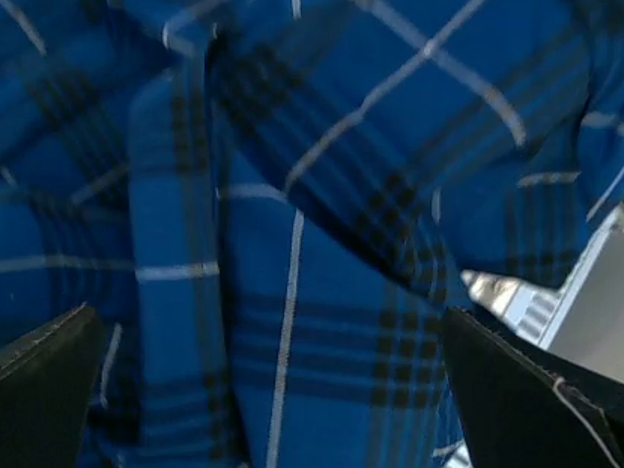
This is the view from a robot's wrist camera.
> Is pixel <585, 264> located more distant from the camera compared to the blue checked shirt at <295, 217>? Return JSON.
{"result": true}
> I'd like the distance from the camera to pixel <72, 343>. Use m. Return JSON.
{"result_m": 0.12}
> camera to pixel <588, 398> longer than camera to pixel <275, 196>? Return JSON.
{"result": false}
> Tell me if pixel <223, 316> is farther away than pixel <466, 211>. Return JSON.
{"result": false}
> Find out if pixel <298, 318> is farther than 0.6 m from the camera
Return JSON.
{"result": false}
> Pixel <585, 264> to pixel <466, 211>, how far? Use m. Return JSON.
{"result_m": 0.18}
